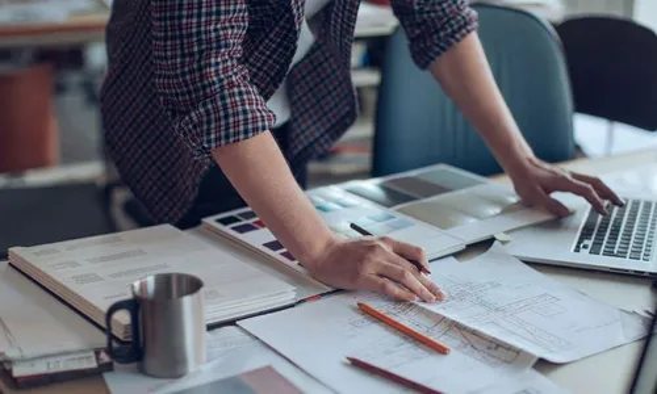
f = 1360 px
(1) I need to know which of the stainless steel mug at (163, 326) and the notebook at (141, 259) is farther from the camera.
Solution: the notebook
(2) Any idea how far the color swatch card at (340, 223) is from the orange pencil at (404, 328)?
Solution: 27 centimeters
(3) What's the minimum gripper opening that fits around the stainless steel mug at (163, 326)?
Solution: 9 centimeters
(4) Looking at this picture, how long is the notebook at (141, 259)?
Solution: 29 centimeters
